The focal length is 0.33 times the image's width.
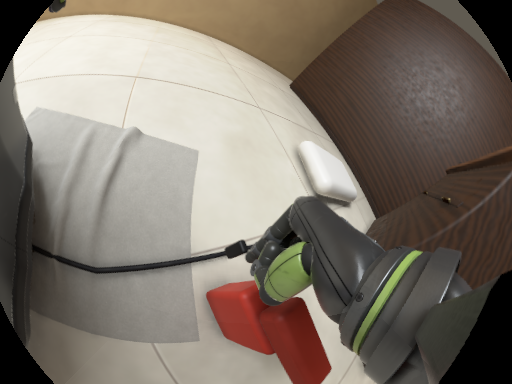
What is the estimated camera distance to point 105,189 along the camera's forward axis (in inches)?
8.32

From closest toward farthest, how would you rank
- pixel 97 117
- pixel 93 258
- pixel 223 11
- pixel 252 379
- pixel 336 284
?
pixel 336 284 < pixel 93 258 < pixel 252 379 < pixel 97 117 < pixel 223 11

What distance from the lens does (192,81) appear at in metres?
0.565

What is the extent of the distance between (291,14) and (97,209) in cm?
270.6

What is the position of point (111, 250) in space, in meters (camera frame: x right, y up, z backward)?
(-0.229, -0.093, -0.184)

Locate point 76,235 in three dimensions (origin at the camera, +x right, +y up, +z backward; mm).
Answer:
(-287, -70, -150)

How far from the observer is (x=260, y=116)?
2.419 feet

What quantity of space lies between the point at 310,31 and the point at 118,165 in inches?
113.11

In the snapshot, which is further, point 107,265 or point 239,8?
point 239,8

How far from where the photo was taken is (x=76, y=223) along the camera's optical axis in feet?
0.516

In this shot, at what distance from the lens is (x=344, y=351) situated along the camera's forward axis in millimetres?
320

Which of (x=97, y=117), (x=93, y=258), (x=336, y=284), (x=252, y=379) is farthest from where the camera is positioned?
(x=97, y=117)

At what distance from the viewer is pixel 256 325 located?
0.149 metres

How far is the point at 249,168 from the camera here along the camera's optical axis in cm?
48.9

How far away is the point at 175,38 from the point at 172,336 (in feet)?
5.204

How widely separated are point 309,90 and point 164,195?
2.000 m

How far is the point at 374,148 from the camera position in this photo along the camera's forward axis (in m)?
1.233

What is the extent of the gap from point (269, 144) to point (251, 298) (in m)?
0.569

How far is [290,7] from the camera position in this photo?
46.01 inches

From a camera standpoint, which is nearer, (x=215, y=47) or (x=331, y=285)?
(x=331, y=285)

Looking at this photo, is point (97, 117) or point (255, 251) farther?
point (97, 117)

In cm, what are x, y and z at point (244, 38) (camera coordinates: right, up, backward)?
(-14.9, 198.9, -152.6)

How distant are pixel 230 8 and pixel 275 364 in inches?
103.68
